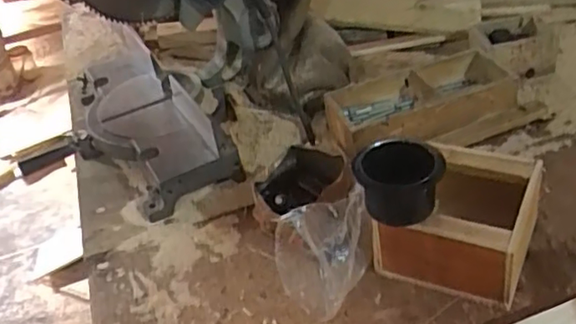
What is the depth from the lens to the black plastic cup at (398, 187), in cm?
71.0
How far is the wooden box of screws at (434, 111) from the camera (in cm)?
93.7
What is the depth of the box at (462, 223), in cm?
75.4
